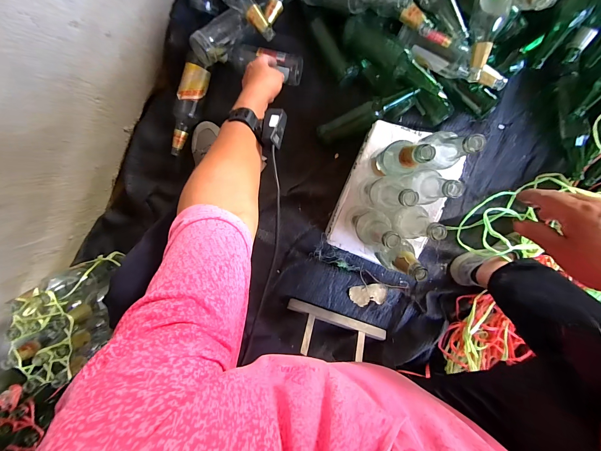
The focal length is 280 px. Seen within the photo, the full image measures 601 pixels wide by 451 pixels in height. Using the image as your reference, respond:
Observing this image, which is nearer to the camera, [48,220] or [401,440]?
[401,440]

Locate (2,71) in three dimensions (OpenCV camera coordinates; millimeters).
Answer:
(-433, -224, 400)

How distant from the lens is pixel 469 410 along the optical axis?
16.90 inches

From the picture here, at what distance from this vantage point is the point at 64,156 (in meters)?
0.571

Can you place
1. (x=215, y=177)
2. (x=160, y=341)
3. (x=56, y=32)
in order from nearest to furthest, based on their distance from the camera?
(x=160, y=341) < (x=215, y=177) < (x=56, y=32)

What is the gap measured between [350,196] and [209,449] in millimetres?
566

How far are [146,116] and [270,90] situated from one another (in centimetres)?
41.4

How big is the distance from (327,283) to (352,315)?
0.131 metres

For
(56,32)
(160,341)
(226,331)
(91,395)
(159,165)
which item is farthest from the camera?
(159,165)

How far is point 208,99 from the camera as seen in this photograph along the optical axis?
2.321 feet

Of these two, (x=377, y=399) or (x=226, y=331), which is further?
(x=377, y=399)

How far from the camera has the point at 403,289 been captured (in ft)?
2.642

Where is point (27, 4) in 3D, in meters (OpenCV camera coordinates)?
(-0.397, -0.322, 0.401)

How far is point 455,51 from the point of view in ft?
1.972

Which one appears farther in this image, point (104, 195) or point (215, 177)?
point (104, 195)

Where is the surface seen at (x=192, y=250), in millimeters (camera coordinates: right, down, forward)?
(-104, 24, 266)

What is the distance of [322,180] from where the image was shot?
30.68 inches

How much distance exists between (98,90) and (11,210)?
285 millimetres

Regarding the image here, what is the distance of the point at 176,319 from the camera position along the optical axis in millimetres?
209

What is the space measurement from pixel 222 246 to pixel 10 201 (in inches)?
20.50

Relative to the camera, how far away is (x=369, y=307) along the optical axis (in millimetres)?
819

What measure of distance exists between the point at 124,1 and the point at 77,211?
0.479m

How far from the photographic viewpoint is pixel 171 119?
0.728 metres
